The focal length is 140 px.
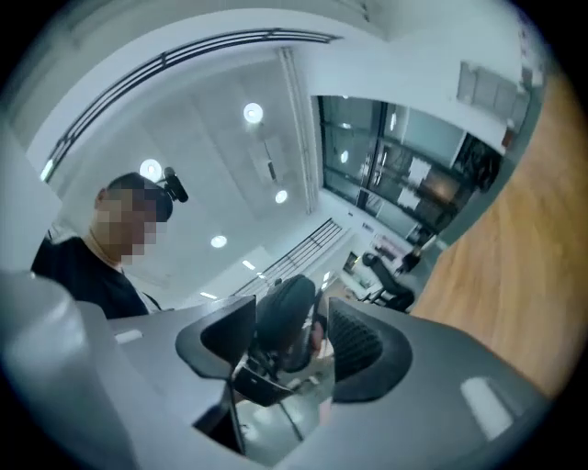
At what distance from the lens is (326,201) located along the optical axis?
4.973 meters

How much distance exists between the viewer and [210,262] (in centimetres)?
512.1

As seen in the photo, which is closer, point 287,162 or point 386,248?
point 386,248

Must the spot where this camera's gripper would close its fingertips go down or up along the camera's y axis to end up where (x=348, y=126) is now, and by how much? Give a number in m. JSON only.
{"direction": "up", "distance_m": 2.607}

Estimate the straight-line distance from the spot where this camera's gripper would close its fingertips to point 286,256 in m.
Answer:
4.930

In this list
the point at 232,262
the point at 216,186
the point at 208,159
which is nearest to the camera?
the point at 208,159

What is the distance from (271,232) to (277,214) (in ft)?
2.635

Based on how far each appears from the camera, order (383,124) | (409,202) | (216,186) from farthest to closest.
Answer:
(216,186), (409,202), (383,124)

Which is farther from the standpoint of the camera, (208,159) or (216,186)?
(216,186)

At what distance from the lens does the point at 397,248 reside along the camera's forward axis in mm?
3381

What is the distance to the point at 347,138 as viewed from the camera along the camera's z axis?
9.881 ft

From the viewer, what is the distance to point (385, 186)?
3.014 m

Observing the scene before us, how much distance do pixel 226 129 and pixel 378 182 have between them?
4.192 metres

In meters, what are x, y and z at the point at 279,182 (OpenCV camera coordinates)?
(-0.398, -1.688, 4.616)

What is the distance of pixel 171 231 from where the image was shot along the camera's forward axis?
366.9 cm

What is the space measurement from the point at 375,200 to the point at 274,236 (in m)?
3.963

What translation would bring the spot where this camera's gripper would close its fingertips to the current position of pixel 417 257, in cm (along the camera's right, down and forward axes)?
(309.5, 59.5, 256.1)

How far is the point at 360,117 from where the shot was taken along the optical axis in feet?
7.732

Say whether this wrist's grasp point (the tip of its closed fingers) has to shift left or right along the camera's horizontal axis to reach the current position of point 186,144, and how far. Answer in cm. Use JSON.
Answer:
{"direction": "left", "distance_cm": 265.0}

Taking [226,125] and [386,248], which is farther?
[386,248]

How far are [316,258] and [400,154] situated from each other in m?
3.615

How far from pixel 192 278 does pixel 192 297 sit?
0.970 m

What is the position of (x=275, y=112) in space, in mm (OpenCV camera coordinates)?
(-436, -3222, 3067)

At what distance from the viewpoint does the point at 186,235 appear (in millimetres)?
4081

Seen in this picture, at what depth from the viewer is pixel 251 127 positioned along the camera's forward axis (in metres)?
3.209

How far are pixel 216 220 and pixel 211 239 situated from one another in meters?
0.762

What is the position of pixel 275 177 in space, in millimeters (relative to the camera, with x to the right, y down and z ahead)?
(-446, -1481, 3675)
